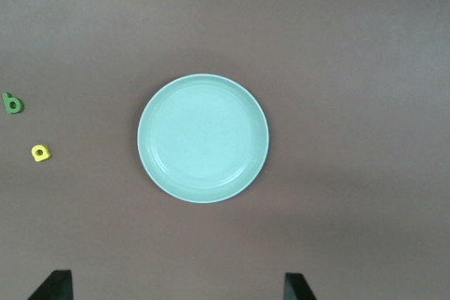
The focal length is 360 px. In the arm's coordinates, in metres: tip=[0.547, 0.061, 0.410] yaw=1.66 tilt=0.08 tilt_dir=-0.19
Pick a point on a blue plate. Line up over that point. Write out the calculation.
Blue plate: pixel (204, 133)
Spot straight below the gripper: (201, 138)
Error right in the image: about 0.006 m
Error up in the image: about 0.008 m
Image right, in the arm's axes = (cos(yaw), sin(yaw)) = (cos(1.66), sin(1.66)) = (-0.089, 0.996)
Image up, in the arm's axes = (-sin(yaw), cos(yaw)) = (-0.996, -0.089)
Move = error right * image right + error up * image up = 0.006 * (-0.089, 0.996) + 0.008 * (-0.996, -0.089) = (-0.009, 0.005) m
New position = tip + move = (0.547, 0.061) + (-0.009, 0.005) = (0.538, 0.066) m
Distance to move = sqrt((-0.009)^2 + 0.005^2) = 0.010 m
Already lined up (within 0.02 m)? 0.010 < 0.02, so yes
